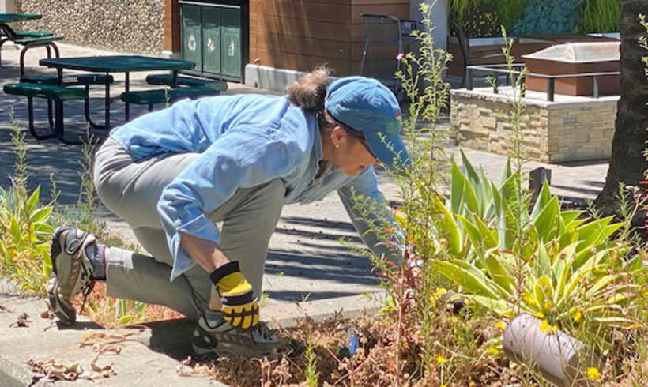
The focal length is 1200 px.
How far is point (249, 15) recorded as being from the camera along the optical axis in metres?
16.8

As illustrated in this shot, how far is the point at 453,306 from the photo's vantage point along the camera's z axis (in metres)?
3.63

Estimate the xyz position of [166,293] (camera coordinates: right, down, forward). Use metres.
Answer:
(-0.52, 0.33, 3.99)

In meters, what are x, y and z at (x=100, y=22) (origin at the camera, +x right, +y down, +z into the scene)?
(-4.04, -3.09, 21.73)

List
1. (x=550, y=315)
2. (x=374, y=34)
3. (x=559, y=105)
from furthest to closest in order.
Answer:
(x=374, y=34), (x=559, y=105), (x=550, y=315)

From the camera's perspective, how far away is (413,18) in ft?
50.5

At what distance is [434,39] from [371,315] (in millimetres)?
11104

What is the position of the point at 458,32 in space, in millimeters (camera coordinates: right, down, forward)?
(1613, -1925, 14391)

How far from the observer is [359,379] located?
137 inches

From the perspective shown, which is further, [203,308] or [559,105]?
[559,105]

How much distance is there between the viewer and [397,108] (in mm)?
3703

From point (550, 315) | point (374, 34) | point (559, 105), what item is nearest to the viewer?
point (550, 315)

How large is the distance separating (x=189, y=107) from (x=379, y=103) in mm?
704

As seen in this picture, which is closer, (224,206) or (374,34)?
(224,206)

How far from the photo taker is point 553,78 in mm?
10398

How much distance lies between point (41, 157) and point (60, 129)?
1039 mm

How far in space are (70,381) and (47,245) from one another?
1491 millimetres

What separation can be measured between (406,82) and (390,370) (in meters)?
0.92

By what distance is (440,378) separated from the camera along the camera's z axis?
3.36 m

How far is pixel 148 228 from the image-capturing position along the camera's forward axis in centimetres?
407

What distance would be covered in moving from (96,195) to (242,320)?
194 inches

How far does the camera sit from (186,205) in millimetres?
3482

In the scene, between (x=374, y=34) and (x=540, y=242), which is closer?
(x=540, y=242)
